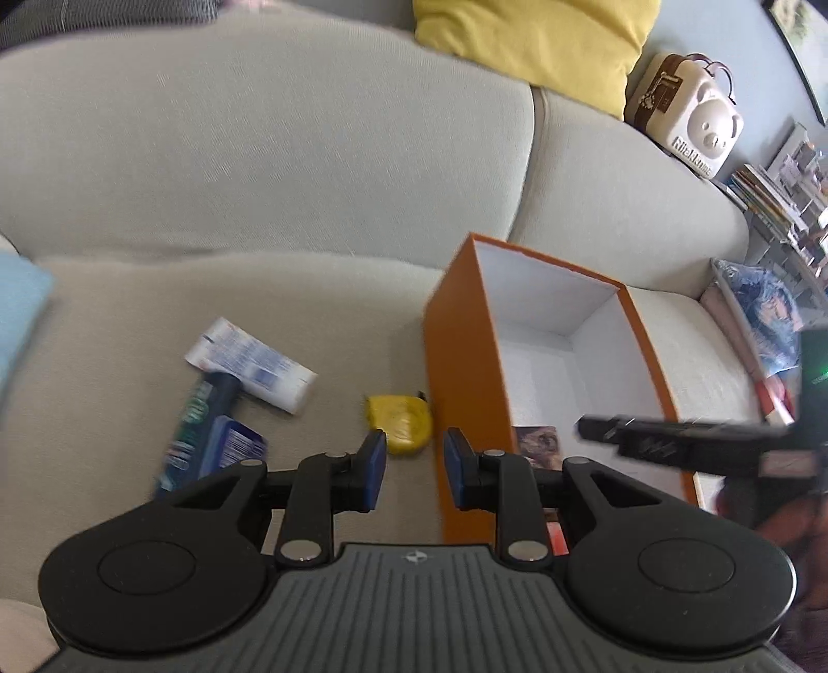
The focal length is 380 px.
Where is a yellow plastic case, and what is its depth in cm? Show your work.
Location: (399, 423)
Endpoints: (368, 425), (432, 425)
Size in the image = 432 - 368 = 64 px
Physical size: about 5.6 cm
Distance = focal length * physical size / size in the image = 380 * 5.6 / 64 = 33.2 cm
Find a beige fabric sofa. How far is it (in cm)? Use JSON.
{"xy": [259, 172], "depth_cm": 39.0}
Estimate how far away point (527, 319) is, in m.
0.460
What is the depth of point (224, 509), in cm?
6.7
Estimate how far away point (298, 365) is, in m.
0.311
